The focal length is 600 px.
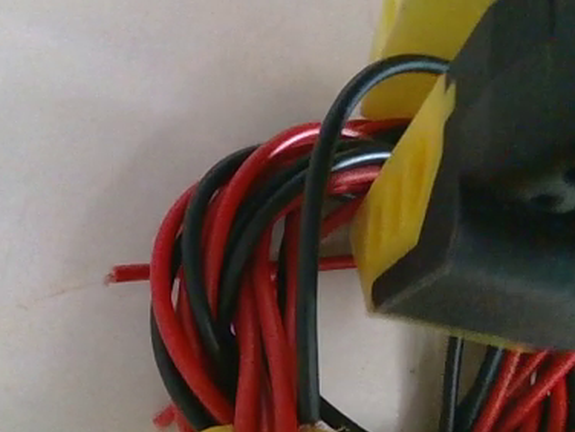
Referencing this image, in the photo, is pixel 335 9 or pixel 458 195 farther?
pixel 335 9

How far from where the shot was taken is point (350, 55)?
15.2 cm

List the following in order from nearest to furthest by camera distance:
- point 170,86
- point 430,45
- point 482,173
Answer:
point 482,173, point 430,45, point 170,86

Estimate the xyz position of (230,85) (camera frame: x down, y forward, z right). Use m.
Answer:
(-0.030, 0.140, -0.013)

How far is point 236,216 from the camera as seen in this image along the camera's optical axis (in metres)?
0.11

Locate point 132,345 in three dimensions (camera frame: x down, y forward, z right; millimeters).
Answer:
(27, 121, -32)

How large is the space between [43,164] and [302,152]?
54 mm

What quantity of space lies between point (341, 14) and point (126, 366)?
0.10m

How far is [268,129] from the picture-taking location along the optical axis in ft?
0.46

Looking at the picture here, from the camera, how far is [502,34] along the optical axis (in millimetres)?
63

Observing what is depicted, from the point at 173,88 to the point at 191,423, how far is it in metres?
0.07

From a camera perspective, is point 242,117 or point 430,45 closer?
point 430,45

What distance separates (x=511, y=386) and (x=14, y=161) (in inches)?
4.58

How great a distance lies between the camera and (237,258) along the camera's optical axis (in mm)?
105

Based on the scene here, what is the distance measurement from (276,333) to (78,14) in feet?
0.28

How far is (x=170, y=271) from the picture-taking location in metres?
0.11

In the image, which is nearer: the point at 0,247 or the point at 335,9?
the point at 0,247

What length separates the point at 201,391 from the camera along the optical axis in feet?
0.31

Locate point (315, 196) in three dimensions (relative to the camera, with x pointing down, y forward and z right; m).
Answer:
(-0.003, 0.100, 0.005)

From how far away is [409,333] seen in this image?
0.14m

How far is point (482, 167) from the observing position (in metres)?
0.06

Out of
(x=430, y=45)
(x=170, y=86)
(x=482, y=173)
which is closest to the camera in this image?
(x=482, y=173)

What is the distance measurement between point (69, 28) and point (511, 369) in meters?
0.12
